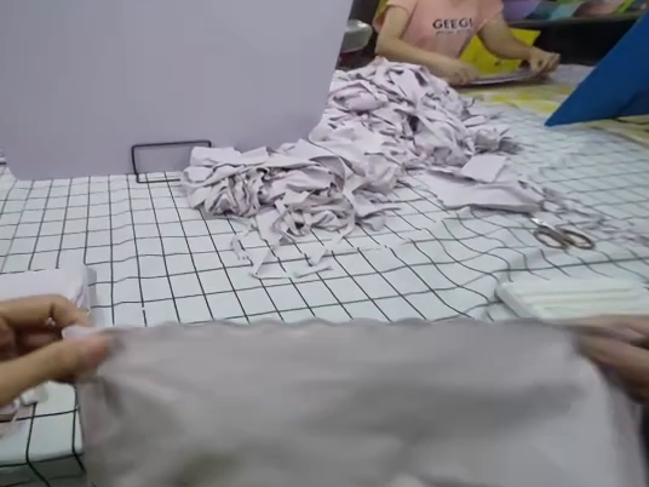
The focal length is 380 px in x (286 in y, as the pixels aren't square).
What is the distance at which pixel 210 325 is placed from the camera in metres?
0.206

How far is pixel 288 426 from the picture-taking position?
0.724 feet

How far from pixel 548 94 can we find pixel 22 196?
142.3 cm

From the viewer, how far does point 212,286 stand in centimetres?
47.1

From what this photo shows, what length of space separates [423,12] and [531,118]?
24.88 inches

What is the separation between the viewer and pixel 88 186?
2.017ft

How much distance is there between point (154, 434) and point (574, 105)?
1.157 m

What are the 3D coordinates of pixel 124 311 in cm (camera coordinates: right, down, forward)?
(-22.4, 10.9, 40.6)

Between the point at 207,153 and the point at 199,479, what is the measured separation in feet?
2.008

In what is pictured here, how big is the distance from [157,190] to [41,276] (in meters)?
0.303

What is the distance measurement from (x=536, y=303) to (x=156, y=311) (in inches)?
16.36

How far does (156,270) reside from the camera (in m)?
0.471

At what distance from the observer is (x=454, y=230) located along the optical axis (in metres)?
0.668

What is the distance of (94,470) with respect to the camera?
0.634 feet

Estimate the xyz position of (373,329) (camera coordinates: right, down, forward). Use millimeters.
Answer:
(22, 60, 235)

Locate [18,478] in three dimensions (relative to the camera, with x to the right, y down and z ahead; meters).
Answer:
(-0.261, 0.283, 0.285)

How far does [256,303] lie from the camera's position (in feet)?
1.529

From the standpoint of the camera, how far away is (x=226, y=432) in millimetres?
211
